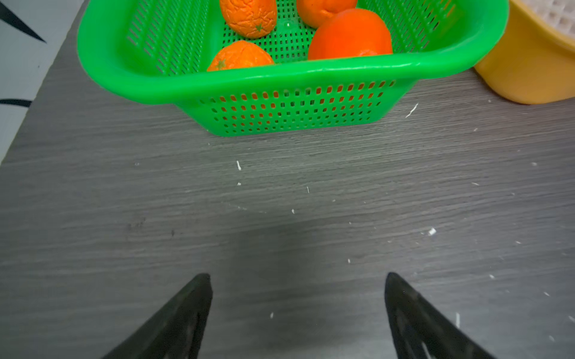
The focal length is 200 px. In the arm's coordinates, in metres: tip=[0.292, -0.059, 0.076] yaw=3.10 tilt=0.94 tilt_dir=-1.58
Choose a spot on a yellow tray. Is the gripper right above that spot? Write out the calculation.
Yellow tray: pixel (528, 68)
Spot straight below the gripper: (295, 285)
Gap right in the picture ≈ 0.204 m
Gap up in the picture ≈ 0.157 m
Picture right, in the arm's axes = (cos(yaw), sin(yaw)) = (cos(3.10), sin(3.10)) = (-0.999, 0.042)
Picture up, in the arm's axes = (-sin(yaw), cos(yaw)) = (-0.042, -0.999)
Move = gap right × picture right + gap up × picture up = 0.204 × (-0.999, 0.042) + 0.157 × (-0.042, -0.999) = (-0.210, -0.148) m
New position = tip + move = (0.292, -0.059) + (-0.210, -0.148) = (0.082, -0.207) m
Distance to move = √((-0.210)² + (-0.148)²) = 0.257 m
Lined up (within 0.02 m)? 0.257 ≥ 0.02, so no
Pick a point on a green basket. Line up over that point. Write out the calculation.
Green basket: pixel (150, 44)
Spot straight below the gripper: (295, 285)
Gap right in the picture ≈ -0.114 m
Gap up in the picture ≈ 0.160 m
Picture right, in the arm's axes = (cos(yaw), sin(yaw)) = (cos(3.10), sin(3.10)) = (-0.999, 0.042)
Picture up, in the arm's axes = (-sin(yaw), cos(yaw)) = (-0.042, -0.999)
Move = gap right × picture right + gap up × picture up = -0.114 × (-0.999, 0.042) + 0.160 × (-0.042, -0.999) = (0.107, -0.165) m
New position = tip + move = (0.292, -0.059) + (0.107, -0.165) = (0.399, -0.224) m
Distance to move = √(0.107² + (-0.165)²) = 0.197 m
Lined up to begin with (within 0.02 m)? 0.197 ≥ 0.02, so no
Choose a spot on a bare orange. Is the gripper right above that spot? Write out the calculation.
Bare orange: pixel (316, 11)
Spot straight below the gripper: (295, 285)
Gap right in the picture ≈ 0.025 m
Gap up in the picture ≈ 0.248 m
Picture right, in the arm's axes = (cos(yaw), sin(yaw)) = (cos(3.10), sin(3.10)) = (-0.999, 0.042)
Picture up, in the arm's axes = (-sin(yaw), cos(yaw)) = (-0.042, -0.999)
Move = gap right × picture right + gap up × picture up = 0.025 × (-0.999, 0.042) + 0.248 × (-0.042, -0.999) = (-0.035, -0.247) m
New position = tip + move = (0.292, -0.059) + (-0.035, -0.247) = (0.257, -0.306) m
Distance to move = √((-0.035)² + (-0.247)²) = 0.249 m
Lined up (within 0.02 m)? 0.249 ≥ 0.02, so no
